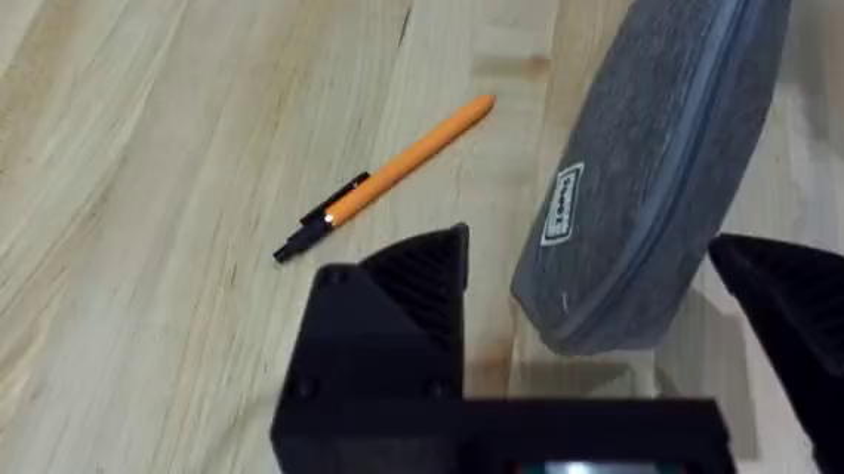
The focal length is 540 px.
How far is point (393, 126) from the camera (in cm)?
30.6
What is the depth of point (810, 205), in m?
0.288
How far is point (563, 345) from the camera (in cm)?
22.5
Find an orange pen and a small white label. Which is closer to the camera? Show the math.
Orange pen: pixel (366, 187), depth ~ 28.3 cm
Small white label: pixel (557, 228), depth ~ 23.9 cm
Depths: 23.9 < 28.3
Closer: small white label
